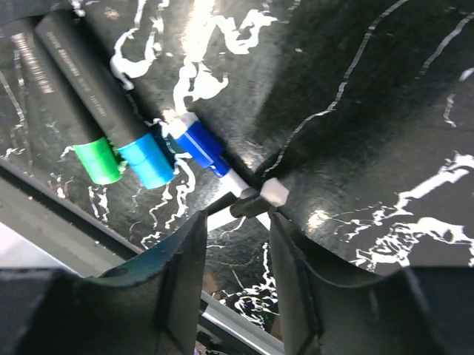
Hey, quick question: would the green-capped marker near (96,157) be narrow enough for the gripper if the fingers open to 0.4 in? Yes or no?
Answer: No
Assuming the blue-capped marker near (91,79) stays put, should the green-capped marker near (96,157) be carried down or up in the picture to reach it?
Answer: Up
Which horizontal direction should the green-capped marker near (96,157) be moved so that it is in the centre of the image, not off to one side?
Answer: Right
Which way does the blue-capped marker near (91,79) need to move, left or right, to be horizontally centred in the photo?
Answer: Right
